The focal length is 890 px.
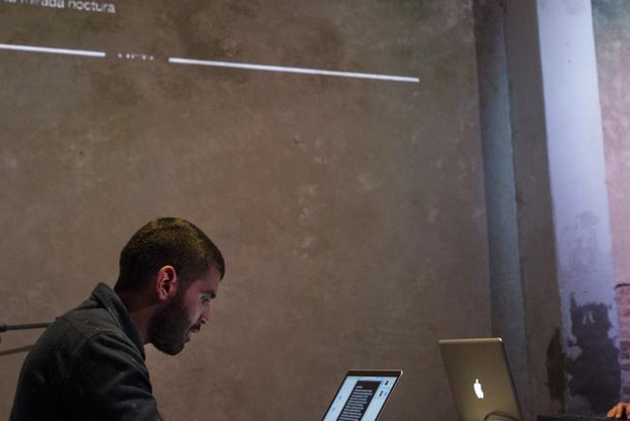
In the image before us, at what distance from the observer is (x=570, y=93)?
442cm

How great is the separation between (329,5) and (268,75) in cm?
50

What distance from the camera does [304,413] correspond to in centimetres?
409

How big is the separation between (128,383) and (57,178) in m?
2.15

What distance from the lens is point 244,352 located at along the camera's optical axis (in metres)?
4.04

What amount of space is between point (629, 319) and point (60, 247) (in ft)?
9.60

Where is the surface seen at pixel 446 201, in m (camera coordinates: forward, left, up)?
(4.44, -0.66, 0.04)

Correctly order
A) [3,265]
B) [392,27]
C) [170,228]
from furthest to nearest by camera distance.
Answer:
[392,27]
[3,265]
[170,228]

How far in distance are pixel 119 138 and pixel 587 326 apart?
7.72 feet

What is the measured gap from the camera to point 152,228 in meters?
2.28

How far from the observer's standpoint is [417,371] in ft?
14.0

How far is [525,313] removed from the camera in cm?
444

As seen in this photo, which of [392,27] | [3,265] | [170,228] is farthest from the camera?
[392,27]

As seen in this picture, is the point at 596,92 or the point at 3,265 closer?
the point at 3,265

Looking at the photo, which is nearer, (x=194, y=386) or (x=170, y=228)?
(x=170, y=228)

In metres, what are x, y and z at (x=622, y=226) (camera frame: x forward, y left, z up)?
(4.83, -1.70, -0.09)

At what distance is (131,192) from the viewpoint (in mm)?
3969

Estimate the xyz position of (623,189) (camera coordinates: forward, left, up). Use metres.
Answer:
(4.87, -1.73, 0.12)

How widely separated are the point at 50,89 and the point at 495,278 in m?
2.30

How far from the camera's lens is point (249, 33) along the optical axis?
4.25 m

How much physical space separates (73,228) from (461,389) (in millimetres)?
1960

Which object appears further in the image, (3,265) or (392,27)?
(392,27)

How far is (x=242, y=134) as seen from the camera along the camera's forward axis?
13.6 feet
